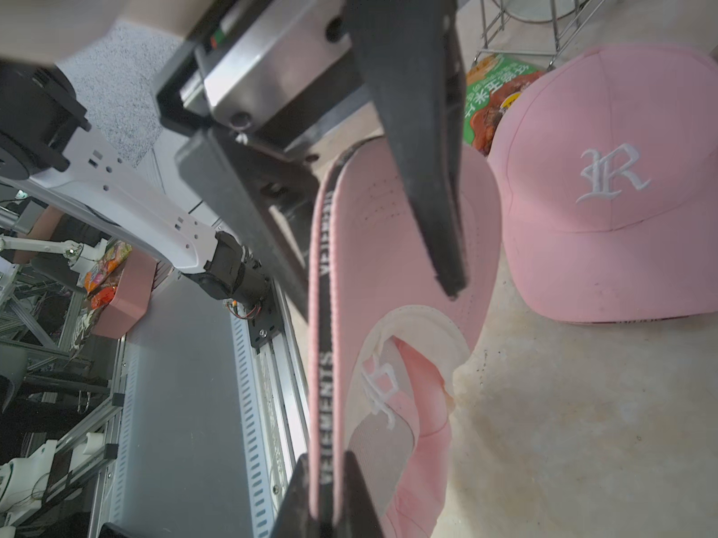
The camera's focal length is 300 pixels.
the depth at the surface at (268, 116)? Give it in centimeters.
Answer: 10.1
Is the surface at (629, 117) less than 20 cm from the camera?
Answer: No.
What's the camera depth reading for the surface at (181, 301)? Give it in centimeters.
Answer: 69.1
depth of the surface at (523, 333)
Give it in centimeters.
Answer: 31.8
